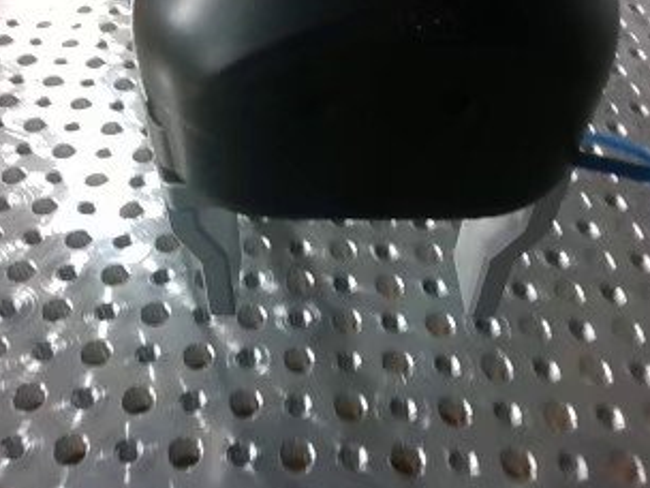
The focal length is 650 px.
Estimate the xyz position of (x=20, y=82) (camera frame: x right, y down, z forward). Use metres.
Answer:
(-0.123, -0.065, 0.262)

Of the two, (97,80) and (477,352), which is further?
(97,80)

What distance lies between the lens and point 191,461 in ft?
0.528

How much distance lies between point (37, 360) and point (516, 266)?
149 mm

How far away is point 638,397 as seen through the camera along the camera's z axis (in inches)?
7.25

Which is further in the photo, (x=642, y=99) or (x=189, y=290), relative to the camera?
(x=642, y=99)

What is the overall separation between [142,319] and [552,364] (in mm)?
120

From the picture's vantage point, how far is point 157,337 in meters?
0.185

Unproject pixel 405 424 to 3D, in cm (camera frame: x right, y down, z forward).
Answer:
(2.1, 4.8, 17.2)

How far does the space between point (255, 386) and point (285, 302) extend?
0.099ft

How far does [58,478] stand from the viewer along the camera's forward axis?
0.155m

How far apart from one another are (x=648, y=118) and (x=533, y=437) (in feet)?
0.538

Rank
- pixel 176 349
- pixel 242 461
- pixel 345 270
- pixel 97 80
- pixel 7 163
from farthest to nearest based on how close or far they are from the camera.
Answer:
pixel 97 80 → pixel 7 163 → pixel 345 270 → pixel 176 349 → pixel 242 461

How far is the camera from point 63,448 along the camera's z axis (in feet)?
0.526

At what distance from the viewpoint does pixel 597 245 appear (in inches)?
8.80

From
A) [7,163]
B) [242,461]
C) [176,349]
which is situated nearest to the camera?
[242,461]

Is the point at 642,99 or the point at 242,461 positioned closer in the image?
the point at 242,461

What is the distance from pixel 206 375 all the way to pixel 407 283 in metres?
0.069

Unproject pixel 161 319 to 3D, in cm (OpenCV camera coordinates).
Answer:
(-4.8, 2.2, 19.0)

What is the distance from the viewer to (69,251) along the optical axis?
205 millimetres

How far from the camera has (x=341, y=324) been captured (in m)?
0.195

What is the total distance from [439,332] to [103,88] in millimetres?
167

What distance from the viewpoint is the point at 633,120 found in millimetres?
273
